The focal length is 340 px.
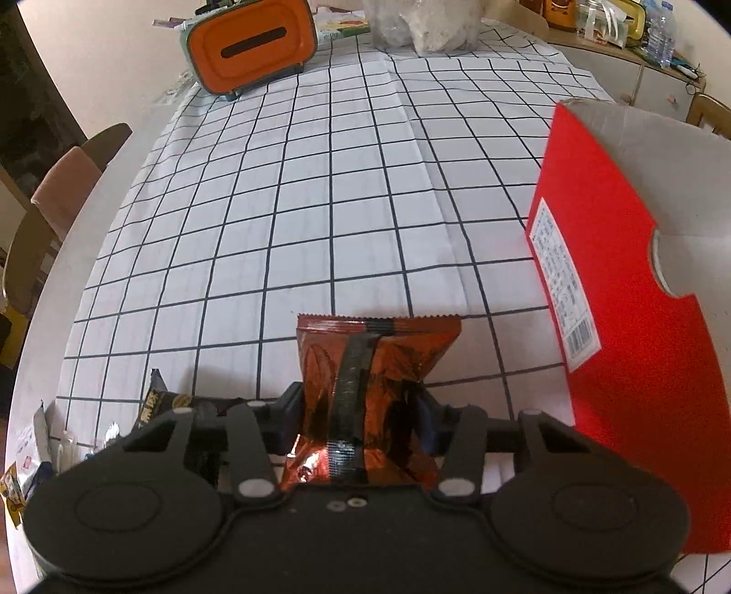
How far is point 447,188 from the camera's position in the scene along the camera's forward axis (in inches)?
10.00

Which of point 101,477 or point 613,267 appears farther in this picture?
point 613,267

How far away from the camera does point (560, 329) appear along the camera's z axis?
6.93 inches

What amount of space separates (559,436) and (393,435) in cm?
6.0

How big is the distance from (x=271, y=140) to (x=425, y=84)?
0.681 ft

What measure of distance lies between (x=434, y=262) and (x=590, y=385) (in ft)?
0.41

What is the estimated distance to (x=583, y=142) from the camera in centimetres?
11.8

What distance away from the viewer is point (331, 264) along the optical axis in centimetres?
23.0

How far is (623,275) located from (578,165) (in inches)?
2.32

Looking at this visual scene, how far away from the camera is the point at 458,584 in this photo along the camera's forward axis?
3.5cm

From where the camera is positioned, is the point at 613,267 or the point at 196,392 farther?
the point at 196,392

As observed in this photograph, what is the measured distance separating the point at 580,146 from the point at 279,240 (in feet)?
0.69

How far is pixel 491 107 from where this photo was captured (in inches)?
12.37

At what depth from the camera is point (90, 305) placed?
0.832ft

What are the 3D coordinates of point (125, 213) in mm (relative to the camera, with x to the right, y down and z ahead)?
(-270, -113, 314)

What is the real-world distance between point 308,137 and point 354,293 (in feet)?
0.67

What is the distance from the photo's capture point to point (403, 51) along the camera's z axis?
422 mm

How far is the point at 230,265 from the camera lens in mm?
245

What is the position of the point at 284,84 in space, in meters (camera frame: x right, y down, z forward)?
(-0.109, -0.332, 0.410)

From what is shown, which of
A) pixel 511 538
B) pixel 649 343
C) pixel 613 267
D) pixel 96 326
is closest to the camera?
pixel 511 538

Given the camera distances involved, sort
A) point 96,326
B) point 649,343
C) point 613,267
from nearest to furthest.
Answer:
point 649,343
point 613,267
point 96,326

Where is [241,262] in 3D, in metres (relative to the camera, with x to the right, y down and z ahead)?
(-0.088, -0.037, 0.244)

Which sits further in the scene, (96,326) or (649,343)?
(96,326)
